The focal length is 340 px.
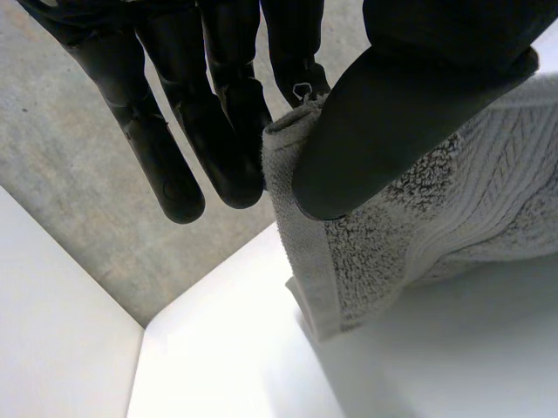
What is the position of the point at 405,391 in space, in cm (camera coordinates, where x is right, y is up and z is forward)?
(9.9, -14.2, 26.8)

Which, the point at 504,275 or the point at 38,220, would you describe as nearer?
the point at 504,275

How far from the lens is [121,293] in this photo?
728mm

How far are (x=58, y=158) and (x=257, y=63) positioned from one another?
44.1 centimetres

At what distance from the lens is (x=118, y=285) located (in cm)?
72.3

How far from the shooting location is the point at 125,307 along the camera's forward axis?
73.3 centimetres

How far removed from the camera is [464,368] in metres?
0.257

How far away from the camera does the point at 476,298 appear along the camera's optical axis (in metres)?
0.300

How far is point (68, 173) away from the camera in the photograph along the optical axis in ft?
2.175

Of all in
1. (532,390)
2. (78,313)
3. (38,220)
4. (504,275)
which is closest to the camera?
(532,390)

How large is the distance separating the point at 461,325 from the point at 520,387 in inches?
2.57

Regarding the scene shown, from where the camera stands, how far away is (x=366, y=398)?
0.283m

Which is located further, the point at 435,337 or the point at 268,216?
the point at 268,216

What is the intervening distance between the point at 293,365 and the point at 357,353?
0.252ft

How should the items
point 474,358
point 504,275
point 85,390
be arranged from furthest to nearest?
point 85,390, point 504,275, point 474,358

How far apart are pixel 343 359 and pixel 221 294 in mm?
338

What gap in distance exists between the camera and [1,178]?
63.4cm

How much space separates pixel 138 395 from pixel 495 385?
48.1cm

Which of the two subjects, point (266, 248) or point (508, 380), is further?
point (266, 248)

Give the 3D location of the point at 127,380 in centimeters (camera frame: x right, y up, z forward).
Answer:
(-24.6, -27.5, 55.0)

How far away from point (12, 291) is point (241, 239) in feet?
1.383

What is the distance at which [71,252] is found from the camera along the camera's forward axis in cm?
68.6

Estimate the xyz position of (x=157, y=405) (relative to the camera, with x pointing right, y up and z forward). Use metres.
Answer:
(-0.164, -0.260, 0.456)
